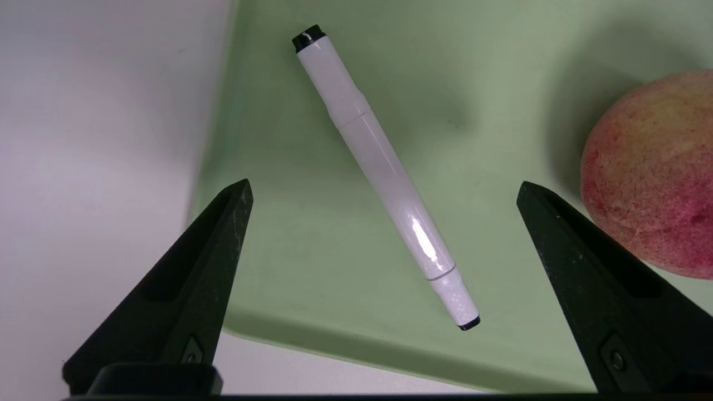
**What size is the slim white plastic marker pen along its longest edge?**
5.9 in

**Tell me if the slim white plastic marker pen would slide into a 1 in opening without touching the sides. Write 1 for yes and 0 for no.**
1

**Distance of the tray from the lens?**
5.8 in

